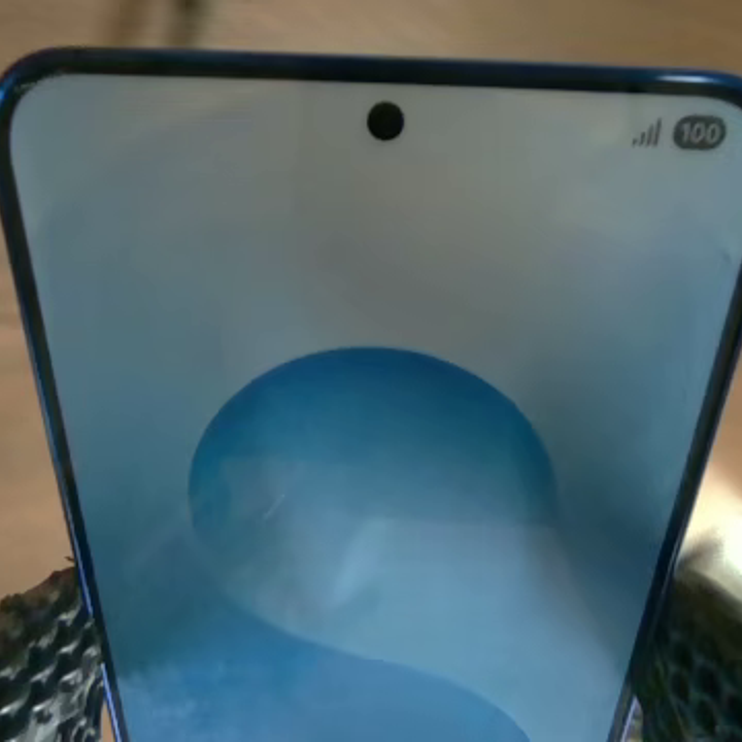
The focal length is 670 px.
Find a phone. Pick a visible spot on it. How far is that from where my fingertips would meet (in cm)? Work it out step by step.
Where the fingertips would meet: at (377, 609), depth ≈ 9.5 cm
Phone: at (386, 268), depth ≈ 6.7 cm
Ahead = object depth − fingertip depth = 6.7 − 9.5 = -2.8 cm
Right of the fingertips ≈ 0.1 cm
Down from the fingertips ≈ -4.4 cm
Total distance = √(ahead² + right² + down²) = √((-2.8)² + 0.1² + (-4.4)²) = 5.2 cm
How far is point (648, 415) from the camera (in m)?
0.073
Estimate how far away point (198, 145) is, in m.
0.062
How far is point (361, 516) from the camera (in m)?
0.081
